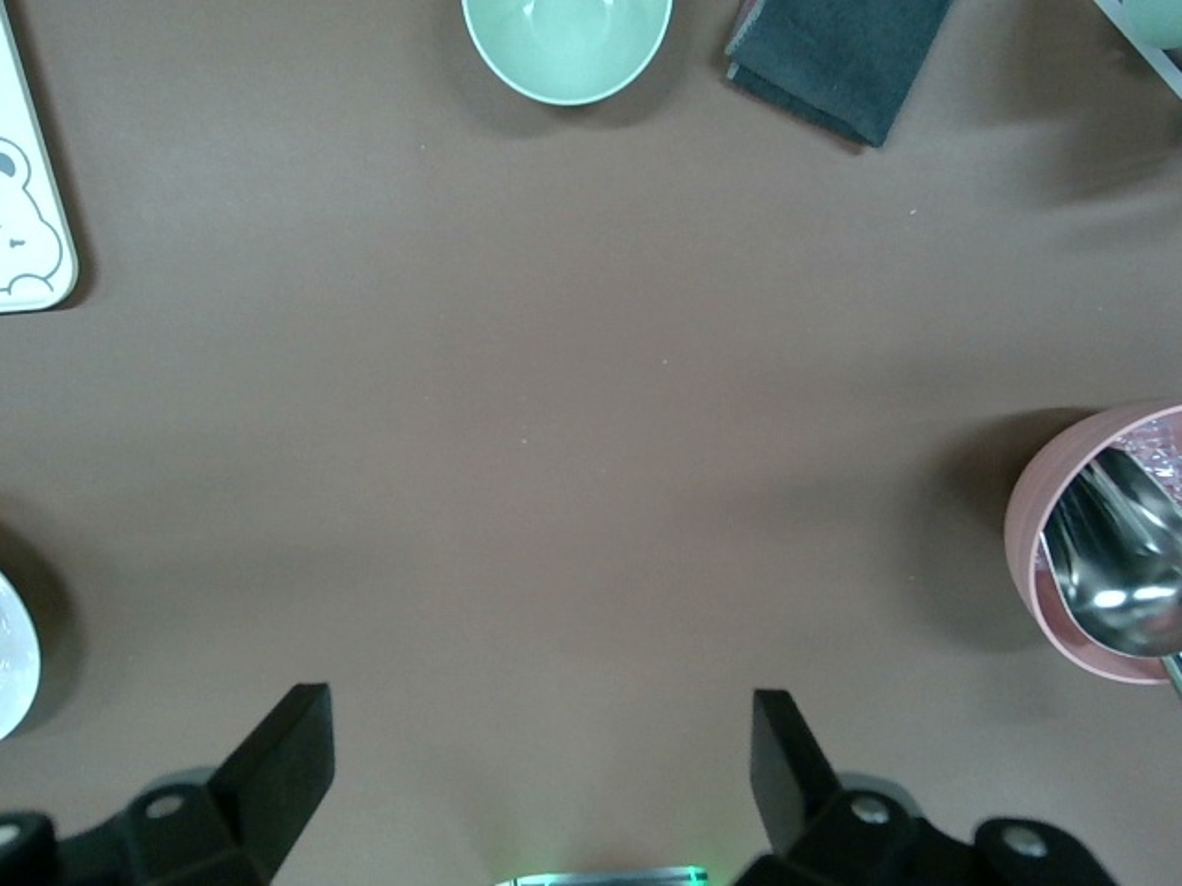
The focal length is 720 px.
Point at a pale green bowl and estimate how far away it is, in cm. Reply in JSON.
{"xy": [564, 41], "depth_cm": 45.0}
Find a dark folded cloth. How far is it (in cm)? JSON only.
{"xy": [841, 56], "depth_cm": 44.9}
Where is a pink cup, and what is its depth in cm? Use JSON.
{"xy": [1037, 523], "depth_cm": 47.3}
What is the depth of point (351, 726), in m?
0.594
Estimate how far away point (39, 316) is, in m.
0.503
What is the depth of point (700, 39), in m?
0.458
